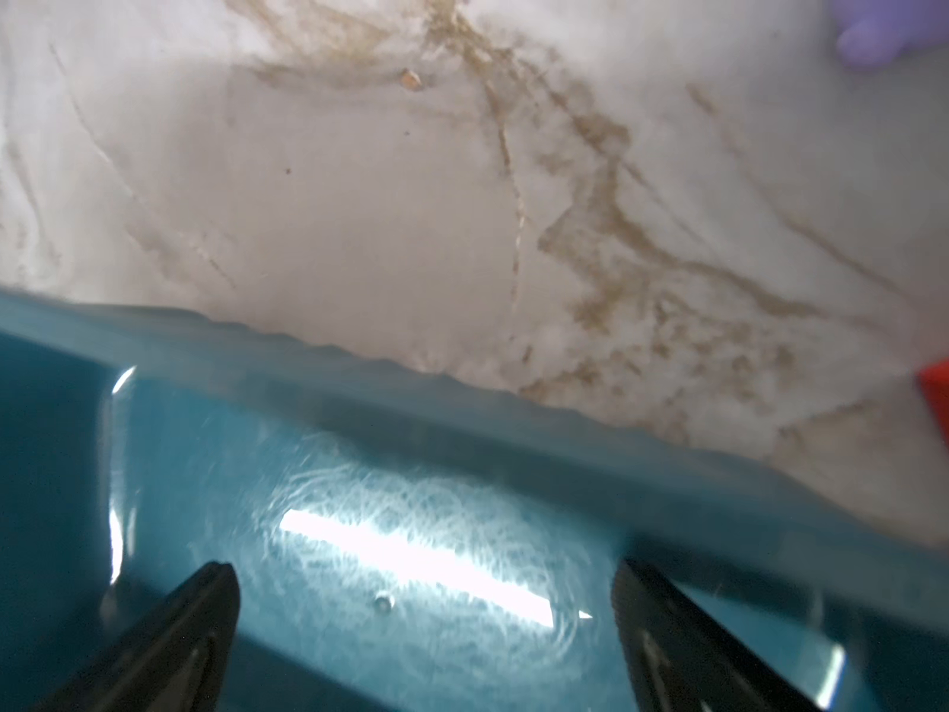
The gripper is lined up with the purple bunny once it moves 3.3 inches right and 4.1 inches up.
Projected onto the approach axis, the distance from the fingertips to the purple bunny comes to 1.1 inches.
